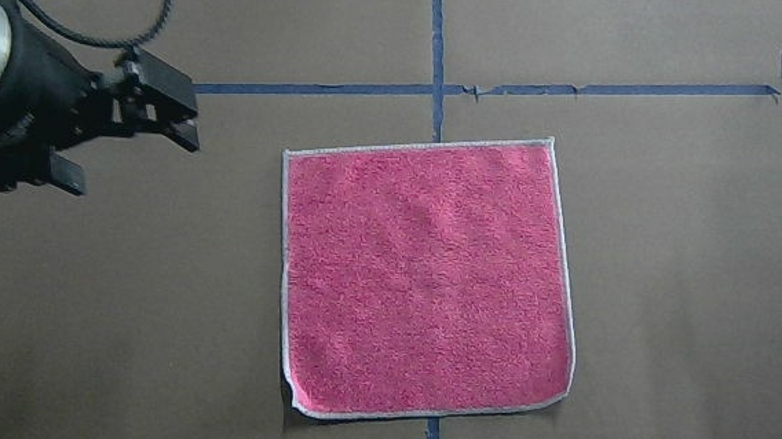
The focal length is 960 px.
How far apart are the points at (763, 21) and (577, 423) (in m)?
0.431
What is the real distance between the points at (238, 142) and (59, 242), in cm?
17.8
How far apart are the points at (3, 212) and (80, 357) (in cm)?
15.6
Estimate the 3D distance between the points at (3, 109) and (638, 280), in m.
0.521
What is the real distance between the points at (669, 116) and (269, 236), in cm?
38.1
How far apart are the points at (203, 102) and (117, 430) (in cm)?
30.1
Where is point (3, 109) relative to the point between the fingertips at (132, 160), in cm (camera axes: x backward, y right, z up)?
15.9, -1.7, 2.0
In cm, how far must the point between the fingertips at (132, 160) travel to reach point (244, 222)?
18.0
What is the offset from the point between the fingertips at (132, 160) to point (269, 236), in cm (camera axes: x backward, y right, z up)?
-16.3, 6.5, -5.9
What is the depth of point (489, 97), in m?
0.894
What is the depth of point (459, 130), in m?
0.886
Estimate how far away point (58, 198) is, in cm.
85.5
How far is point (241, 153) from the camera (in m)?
0.872
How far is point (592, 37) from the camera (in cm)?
92.4
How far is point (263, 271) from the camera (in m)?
0.832
